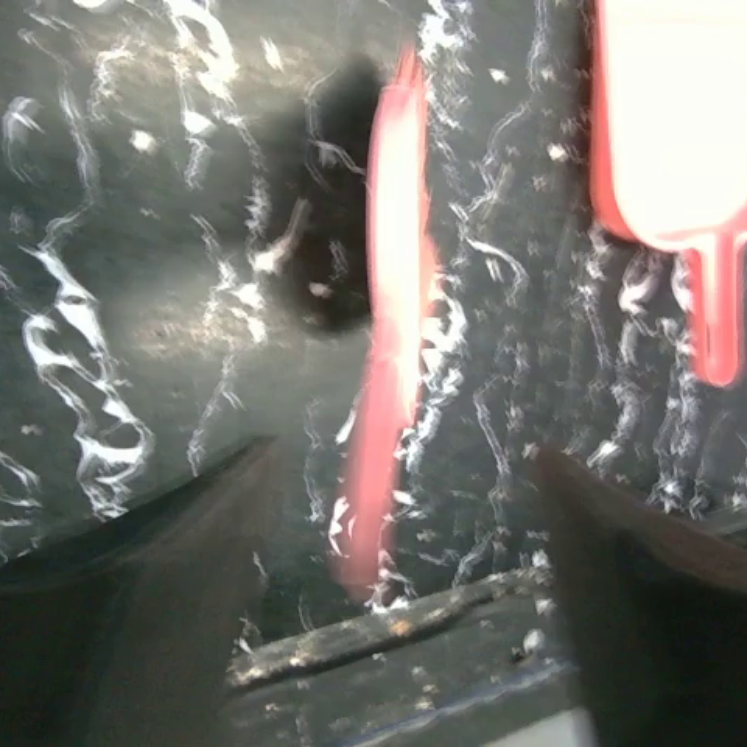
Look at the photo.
Prompt: What is the depth gap between the gripper fingertips and the pink plastic dustpan at pixel (707, 84), along the approach direction only?
A. 247 mm B. 547 mm C. 368 mm D. 166 mm
Response: A.

Prompt: Is the pink plastic dustpan at pixel (707, 84) positioned to the left or right of the gripper in this frame?
A. left B. right
Response: B.

